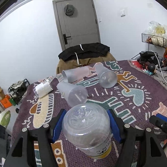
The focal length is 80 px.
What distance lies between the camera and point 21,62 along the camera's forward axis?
1338mm

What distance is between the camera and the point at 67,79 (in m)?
0.406

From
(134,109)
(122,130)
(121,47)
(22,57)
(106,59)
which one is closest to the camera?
(122,130)

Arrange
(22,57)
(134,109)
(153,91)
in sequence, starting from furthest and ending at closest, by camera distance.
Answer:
(22,57) > (153,91) > (134,109)

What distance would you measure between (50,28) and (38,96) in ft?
5.006

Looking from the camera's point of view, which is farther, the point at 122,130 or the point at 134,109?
the point at 134,109

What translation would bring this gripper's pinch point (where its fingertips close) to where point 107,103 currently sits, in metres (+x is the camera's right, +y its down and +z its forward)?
(0.089, 0.031, 0.160)

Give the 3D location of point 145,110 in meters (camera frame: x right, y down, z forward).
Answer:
(0.229, 0.094, 0.211)

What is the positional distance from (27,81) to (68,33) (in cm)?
142.2

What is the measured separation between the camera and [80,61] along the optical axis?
726 mm

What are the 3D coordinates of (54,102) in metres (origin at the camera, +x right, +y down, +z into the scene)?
(-0.139, 0.086, 0.346)

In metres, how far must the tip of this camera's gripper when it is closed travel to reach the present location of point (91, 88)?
0.257

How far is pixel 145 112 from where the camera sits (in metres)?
0.205

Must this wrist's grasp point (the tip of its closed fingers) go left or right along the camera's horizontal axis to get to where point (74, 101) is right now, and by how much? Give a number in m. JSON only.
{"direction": "left", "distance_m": 0.037}

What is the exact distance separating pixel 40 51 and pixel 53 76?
131.8cm

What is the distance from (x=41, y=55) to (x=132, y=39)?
1685mm

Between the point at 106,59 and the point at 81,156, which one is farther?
the point at 106,59

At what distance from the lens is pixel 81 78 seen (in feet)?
1.570

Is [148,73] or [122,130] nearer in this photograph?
[122,130]

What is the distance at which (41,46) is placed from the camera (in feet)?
4.467

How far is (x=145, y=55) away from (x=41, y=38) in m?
1.733

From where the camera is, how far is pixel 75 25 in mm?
1347

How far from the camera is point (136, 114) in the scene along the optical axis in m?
0.214

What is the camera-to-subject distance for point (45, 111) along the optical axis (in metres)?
0.306

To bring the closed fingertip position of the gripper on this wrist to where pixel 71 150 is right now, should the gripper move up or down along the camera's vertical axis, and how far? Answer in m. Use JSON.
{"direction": "down", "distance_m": 0.141}

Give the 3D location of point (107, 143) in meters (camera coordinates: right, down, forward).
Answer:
(0.032, 0.081, 0.081)

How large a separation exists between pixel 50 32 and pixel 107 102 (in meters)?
1.687
